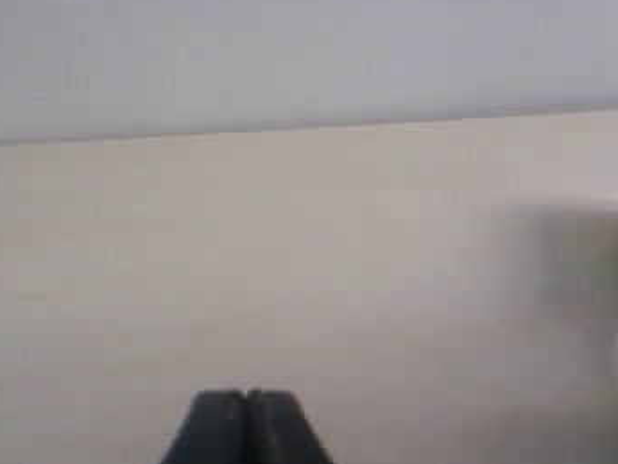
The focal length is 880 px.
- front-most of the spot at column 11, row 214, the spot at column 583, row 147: The spot at column 11, row 214
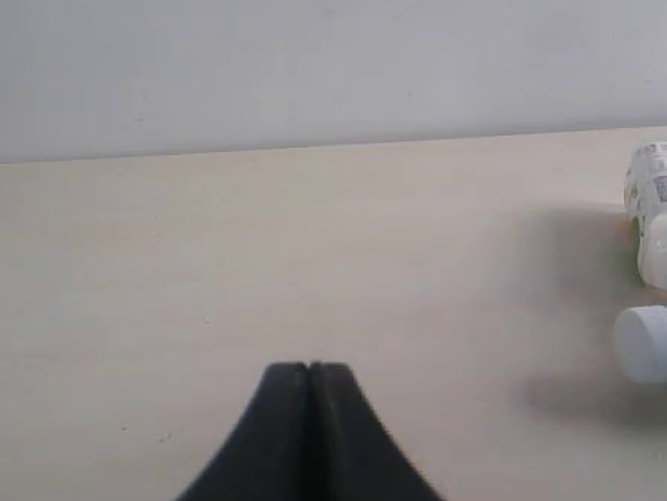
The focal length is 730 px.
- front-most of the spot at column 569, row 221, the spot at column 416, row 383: The spot at column 416, row 383
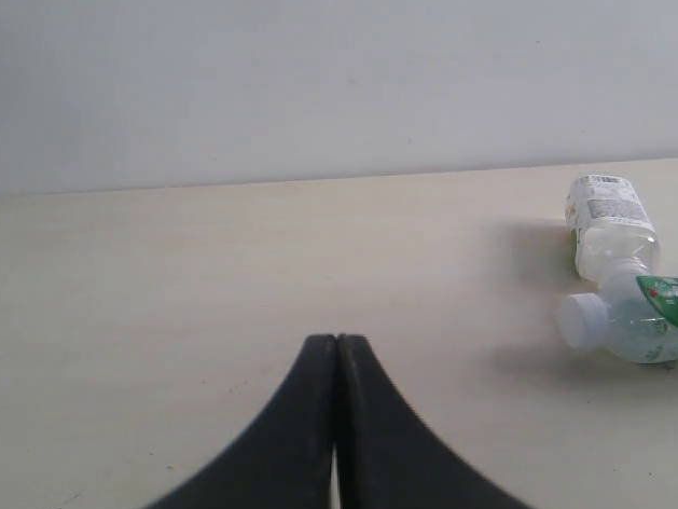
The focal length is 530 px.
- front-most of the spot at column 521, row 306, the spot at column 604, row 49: The spot at column 521, row 306
